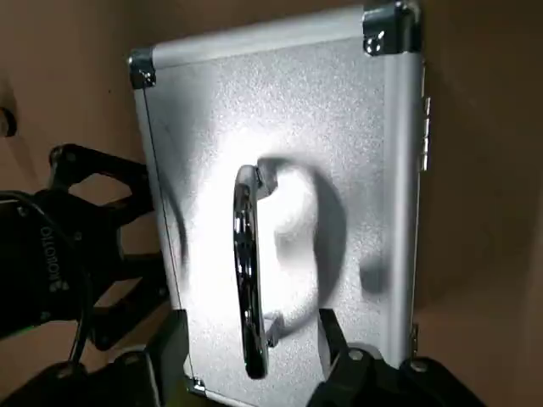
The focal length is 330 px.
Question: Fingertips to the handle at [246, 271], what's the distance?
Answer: Roughly 2.8 centimeters.

